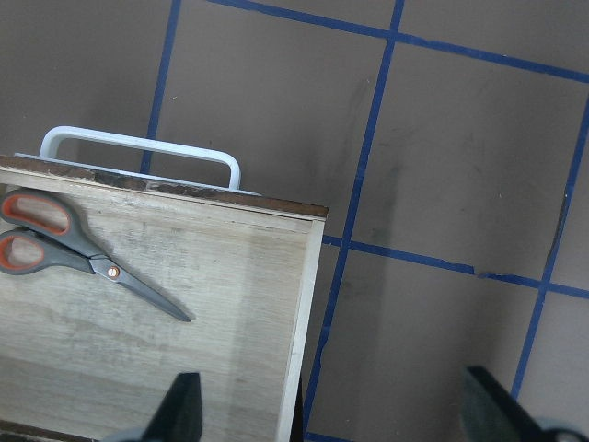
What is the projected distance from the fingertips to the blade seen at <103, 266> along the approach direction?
0.216 m.

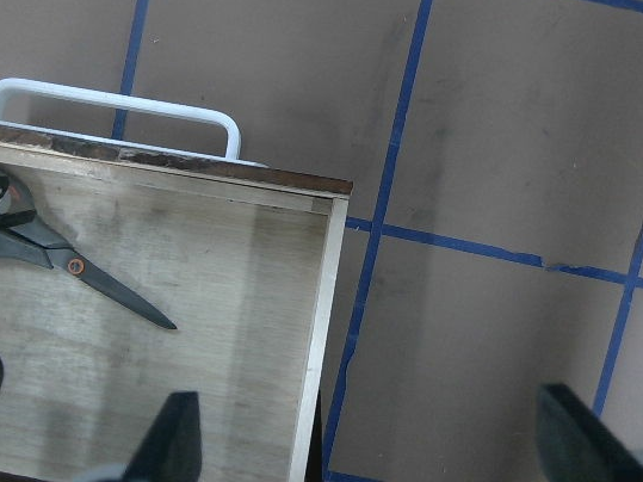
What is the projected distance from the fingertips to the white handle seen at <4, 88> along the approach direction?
0.202 m.

